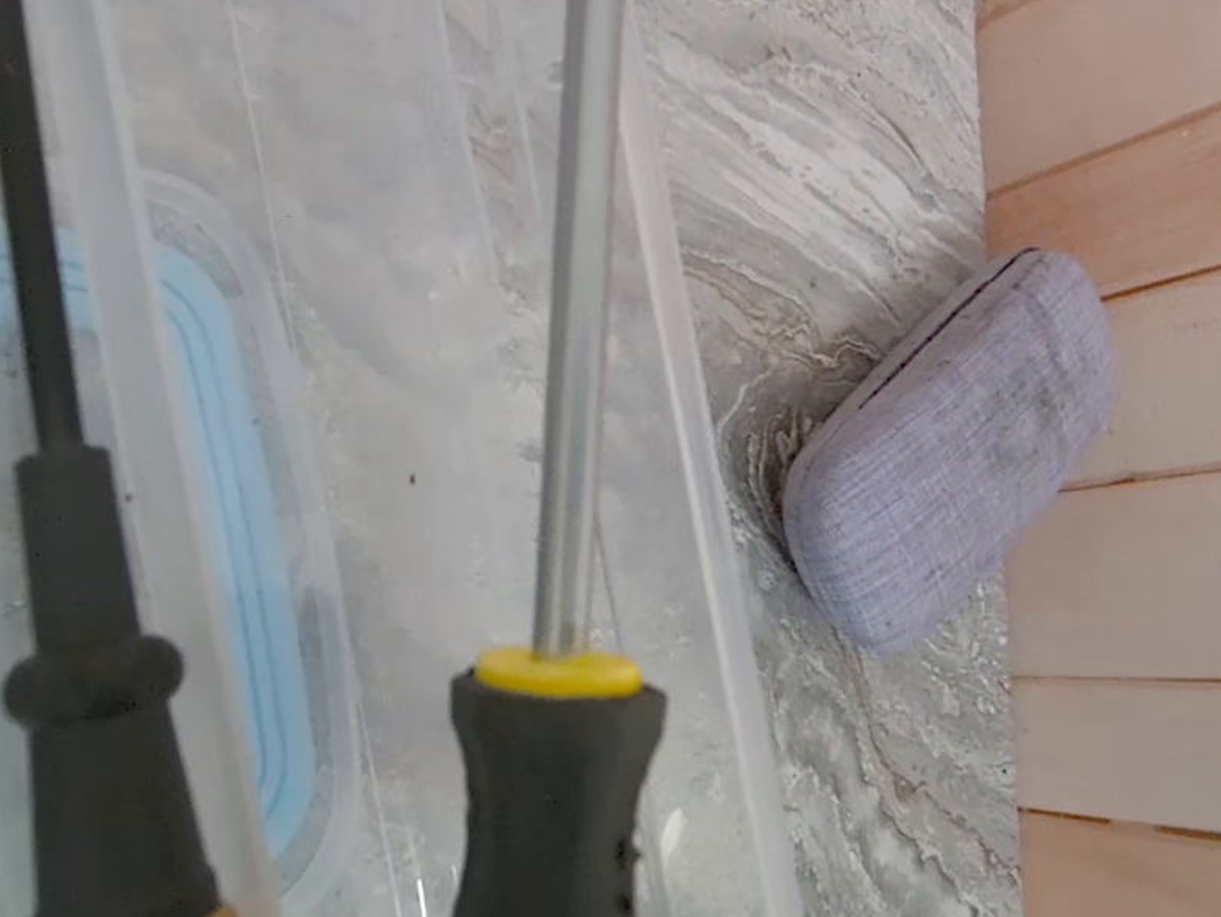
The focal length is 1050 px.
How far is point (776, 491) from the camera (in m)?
0.309
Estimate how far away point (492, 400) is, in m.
0.262
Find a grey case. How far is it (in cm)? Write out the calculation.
Position in the image: (928, 470)
Opposite edges: (876, 369), (1035, 516)
Size in pixels = √((1035 − 876)² + (516 − 369)²) = 217 px
Actual size ≈ 6.5 cm
Depth = focal length × actual size / size in pixels = 1050 × 6.5 / 217 = 31.5 cm
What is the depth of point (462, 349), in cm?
25.9
